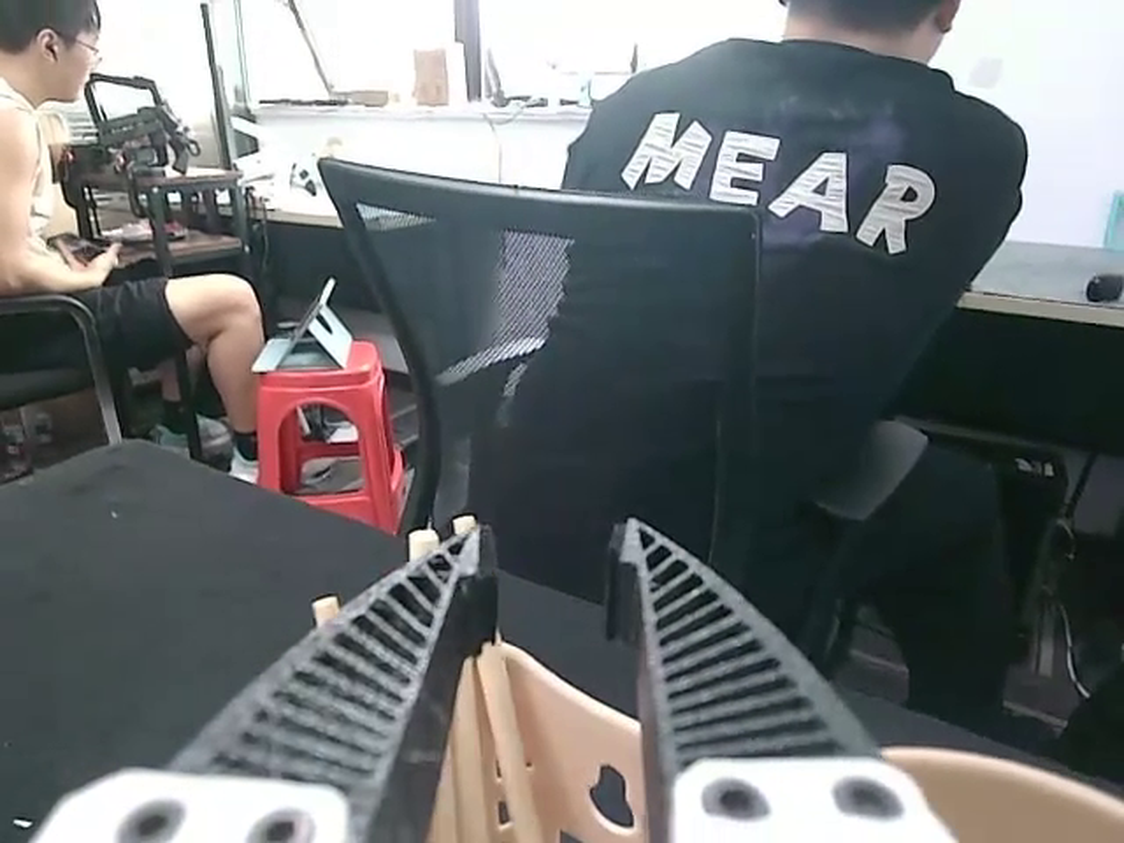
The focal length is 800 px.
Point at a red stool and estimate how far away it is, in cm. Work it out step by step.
Position in the image: (353, 390)
Edge pixels: (259, 436), (392, 436)
Apparent size = 392 − 259 = 133 px
True size ≈ 25.9 cm
Depth = focal length × true size ÷ apparent size = 800 × 25.9 ÷ 133 = 155.8 cm
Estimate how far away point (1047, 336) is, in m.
1.260
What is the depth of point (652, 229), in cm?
55.6
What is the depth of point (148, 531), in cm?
48.5
